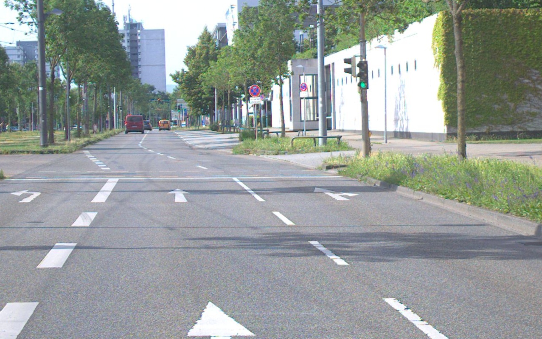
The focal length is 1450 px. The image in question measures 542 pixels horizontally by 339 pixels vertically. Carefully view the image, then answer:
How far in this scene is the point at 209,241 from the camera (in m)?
17.4

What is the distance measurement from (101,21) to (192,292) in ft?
201

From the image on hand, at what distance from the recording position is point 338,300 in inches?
465

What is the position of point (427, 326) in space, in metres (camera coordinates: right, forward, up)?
(1.10, 10.27, -1.10)

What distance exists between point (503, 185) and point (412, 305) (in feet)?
41.3

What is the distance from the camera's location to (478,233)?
61.4ft

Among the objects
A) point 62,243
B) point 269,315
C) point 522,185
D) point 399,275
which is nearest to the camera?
point 269,315

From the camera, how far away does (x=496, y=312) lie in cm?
1101

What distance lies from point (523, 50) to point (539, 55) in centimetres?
76

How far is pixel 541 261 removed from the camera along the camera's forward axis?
14866 mm

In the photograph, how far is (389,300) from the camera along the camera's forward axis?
1174 centimetres

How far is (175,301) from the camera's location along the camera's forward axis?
11743 millimetres

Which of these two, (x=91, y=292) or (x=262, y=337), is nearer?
(x=262, y=337)

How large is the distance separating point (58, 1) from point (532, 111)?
24.6 meters

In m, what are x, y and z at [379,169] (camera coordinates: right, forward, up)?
(2.64, 35.31, 0.01)

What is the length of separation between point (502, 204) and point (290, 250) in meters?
6.84

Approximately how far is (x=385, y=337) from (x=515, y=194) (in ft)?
40.8

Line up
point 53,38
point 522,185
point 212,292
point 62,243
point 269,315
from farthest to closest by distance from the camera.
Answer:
point 53,38, point 522,185, point 62,243, point 212,292, point 269,315

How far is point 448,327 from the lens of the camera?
10287 millimetres

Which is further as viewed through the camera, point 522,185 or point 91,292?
point 522,185

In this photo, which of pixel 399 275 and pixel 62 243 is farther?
pixel 62 243

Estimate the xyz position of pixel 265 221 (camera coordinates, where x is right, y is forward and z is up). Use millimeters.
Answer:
(-78, 20460, -733)

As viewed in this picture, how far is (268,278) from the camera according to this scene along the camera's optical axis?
44.2 feet
